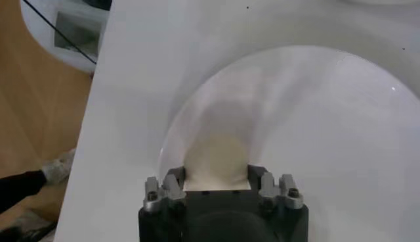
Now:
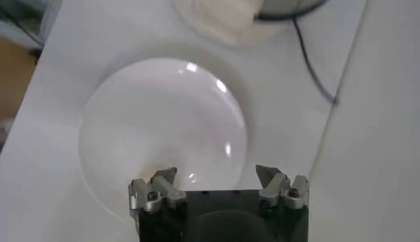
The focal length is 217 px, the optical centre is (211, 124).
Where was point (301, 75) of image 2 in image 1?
out of view
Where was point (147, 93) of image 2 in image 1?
[253, 111]
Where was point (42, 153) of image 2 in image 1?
[107, 219]
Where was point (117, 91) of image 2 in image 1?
[207, 115]
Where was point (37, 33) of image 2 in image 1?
[96, 55]
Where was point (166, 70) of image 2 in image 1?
[283, 68]
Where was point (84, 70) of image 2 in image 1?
[152, 88]
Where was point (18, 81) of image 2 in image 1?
[84, 106]
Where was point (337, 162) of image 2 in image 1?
out of view
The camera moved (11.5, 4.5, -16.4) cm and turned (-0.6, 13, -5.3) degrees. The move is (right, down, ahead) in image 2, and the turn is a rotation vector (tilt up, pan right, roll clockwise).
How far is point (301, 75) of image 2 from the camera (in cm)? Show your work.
In image 1: out of view, so can't triangulate
Estimated depth ≈ 49.4 cm
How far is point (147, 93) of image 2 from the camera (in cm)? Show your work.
In image 1: (253, 111)
Lens distortion: small
Corrected for the turn = (253, 111) rotated by (0.6, -13, 5.3) degrees = (204, 111)
Disparity in x = 204 − 147 = 57 px
Pixels from centre = 204 − 211 = -7 px
Depth = (focal length × move right − pixels from centre × move ahead) / disparity = (217 × 11.5 − (-7) × (-16.4)) / 57 = (2495.5 − 114.8) / 57 = 2380.7 / 57 = 41.8 cm
